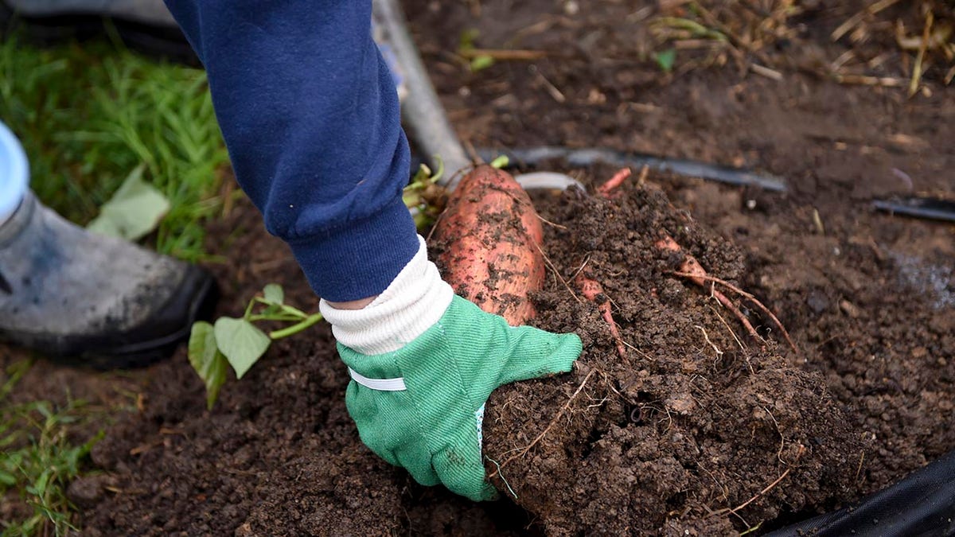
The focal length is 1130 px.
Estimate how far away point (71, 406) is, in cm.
104.4
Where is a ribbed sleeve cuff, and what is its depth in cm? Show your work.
Position in the image: (358, 254)
Endpoints: (306, 277), (415, 231)
Apparent size = sqrt((415 - 306)^2 + (277 - 231)^2) = 118 px
True size: about 7.9 cm
Distance = focal length * true size / apparent size = 1130 * 7.9 / 118 = 75.7 cm
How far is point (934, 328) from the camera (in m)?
0.923
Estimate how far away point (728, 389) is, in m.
0.817
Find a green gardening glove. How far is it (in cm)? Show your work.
Position in the image: (447, 392)
Endpoints: (364, 443), (574, 334)
Apparent size = sqrt((574 - 364)^2 + (443 - 334)^2) = 237 px
True size: about 16.8 cm
Distance = focal length * true size / apparent size = 1130 * 16.8 / 237 = 80.1 cm
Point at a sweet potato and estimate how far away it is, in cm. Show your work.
Position in the image: (493, 245)
Endpoints: (476, 168), (512, 324)
Apparent size = sqrt((512 - 476)^2 + (324 - 168)^2) = 160 px
True size: about 12.5 cm
Distance = focal length * true size / apparent size = 1130 * 12.5 / 160 = 88.3 cm
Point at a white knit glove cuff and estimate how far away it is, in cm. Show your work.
Position in the image: (395, 309)
Endpoints: (339, 342), (443, 280)
Apparent size = sqrt((443 - 339)^2 + (342 - 280)^2) = 121 px
True size: about 8.3 cm
Distance = focal length * true size / apparent size = 1130 * 8.3 / 121 = 77.5 cm
